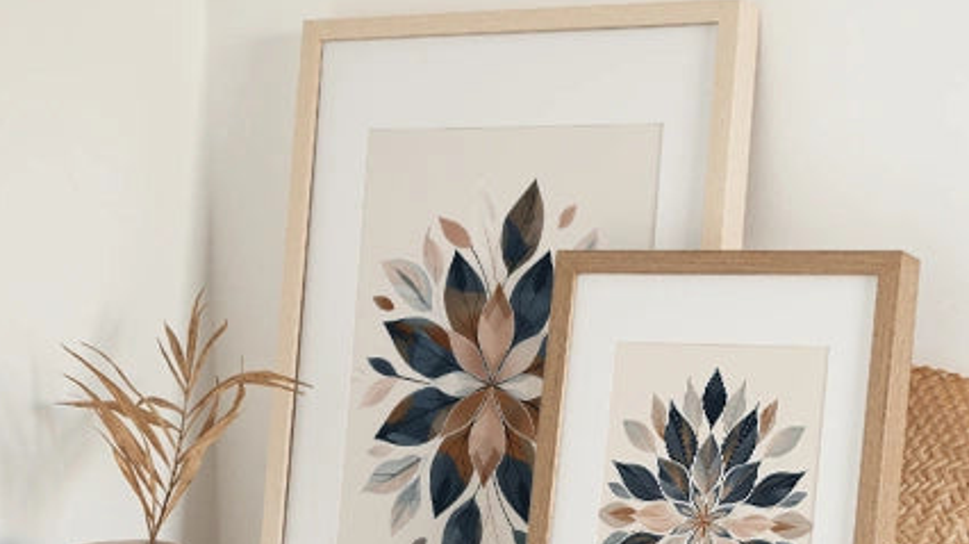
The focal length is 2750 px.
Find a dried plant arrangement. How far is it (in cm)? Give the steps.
Pixel: (167, 422)
Edge pixels: (128, 483), (224, 322)
Span in pixels = sqrt((224 - 128)^2 + (483 - 322)^2) = 187 px
True span: about 14.7 cm
Distance = focal length * true span / span in pixels = 2750 * 14.7 / 187 = 216.2 cm
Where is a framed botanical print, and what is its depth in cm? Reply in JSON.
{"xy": [467, 315], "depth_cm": 216.2}
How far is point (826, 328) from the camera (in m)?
1.978
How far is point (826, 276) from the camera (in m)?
1.980
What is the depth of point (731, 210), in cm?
207.4
